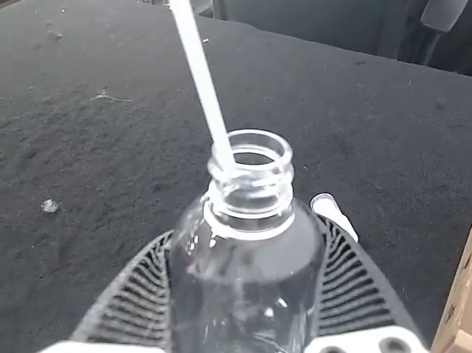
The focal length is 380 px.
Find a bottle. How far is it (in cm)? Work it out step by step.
Location: (246, 259)
Endpoints: (170, 253), (323, 253)
Size in pixels = 323 - 170 = 153 px
Physical size ≈ 4.4 cm
Distance = focal length × physical size / size in pixels = 380 × 4.4 / 153 = 10.9 cm
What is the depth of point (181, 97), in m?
0.433
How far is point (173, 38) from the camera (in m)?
0.539
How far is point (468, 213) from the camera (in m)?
0.297
